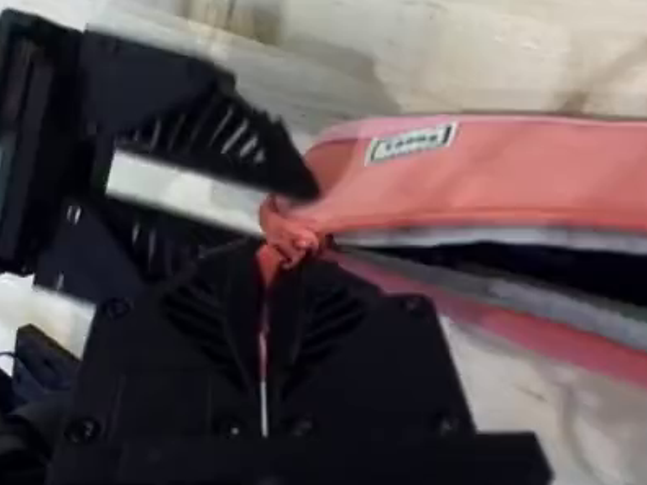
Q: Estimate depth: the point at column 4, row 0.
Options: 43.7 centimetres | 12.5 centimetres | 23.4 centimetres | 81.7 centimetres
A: 43.7 centimetres
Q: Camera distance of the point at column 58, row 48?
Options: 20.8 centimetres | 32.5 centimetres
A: 20.8 centimetres
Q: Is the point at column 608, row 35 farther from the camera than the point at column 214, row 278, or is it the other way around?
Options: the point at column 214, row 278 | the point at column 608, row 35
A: the point at column 608, row 35
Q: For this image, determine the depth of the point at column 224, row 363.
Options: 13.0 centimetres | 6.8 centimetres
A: 13.0 centimetres
